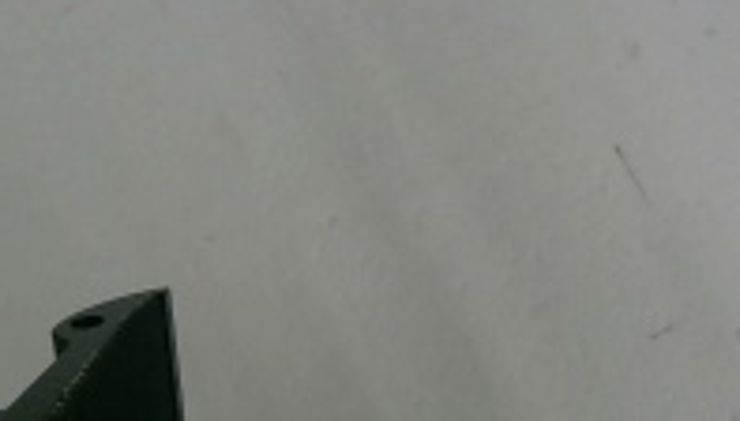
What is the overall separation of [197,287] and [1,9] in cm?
8.0

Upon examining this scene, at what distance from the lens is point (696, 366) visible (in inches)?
7.14

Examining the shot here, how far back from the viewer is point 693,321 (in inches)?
7.26

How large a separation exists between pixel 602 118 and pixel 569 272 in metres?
0.040

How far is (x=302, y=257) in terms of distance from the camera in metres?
0.183

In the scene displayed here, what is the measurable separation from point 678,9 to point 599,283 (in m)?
0.076

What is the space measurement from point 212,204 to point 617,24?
10.9 centimetres

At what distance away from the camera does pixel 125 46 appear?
0.640 feet

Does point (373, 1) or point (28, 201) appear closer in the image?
point (28, 201)

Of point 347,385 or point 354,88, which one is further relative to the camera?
point 354,88

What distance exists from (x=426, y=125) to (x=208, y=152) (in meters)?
0.051

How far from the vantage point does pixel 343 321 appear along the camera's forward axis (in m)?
0.179

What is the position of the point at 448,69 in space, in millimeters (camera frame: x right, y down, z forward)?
(19, -33, 199)

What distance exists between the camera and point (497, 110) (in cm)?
19.7

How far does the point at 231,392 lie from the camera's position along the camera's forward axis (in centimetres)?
17.3

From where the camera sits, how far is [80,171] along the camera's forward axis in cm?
18.6

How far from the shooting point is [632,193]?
0.193 meters

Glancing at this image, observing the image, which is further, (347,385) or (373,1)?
(373,1)

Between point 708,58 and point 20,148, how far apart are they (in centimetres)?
16.5

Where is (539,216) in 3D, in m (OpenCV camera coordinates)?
(0.040, 0.002, 0.189)

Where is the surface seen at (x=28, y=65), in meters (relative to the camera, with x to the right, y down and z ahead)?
(-0.077, -0.032, 0.192)
